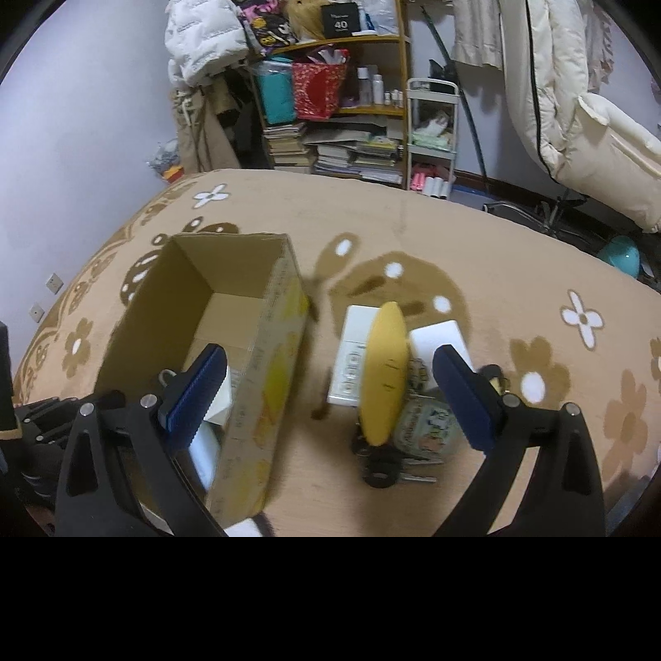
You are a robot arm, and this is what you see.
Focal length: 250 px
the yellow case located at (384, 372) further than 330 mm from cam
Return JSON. {"estimate": false}
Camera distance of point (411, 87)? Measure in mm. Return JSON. {"estimate_mm": 712}
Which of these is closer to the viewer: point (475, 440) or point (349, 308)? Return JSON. {"estimate": "point (475, 440)"}
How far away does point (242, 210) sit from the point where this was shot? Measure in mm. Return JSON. {"estimate_mm": 439}
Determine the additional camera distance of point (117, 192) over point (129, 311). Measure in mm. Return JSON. {"estimate_mm": 752}
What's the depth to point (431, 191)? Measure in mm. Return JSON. {"estimate_mm": 996}
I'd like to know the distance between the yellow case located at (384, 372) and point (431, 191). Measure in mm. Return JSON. {"estimate_mm": 987}
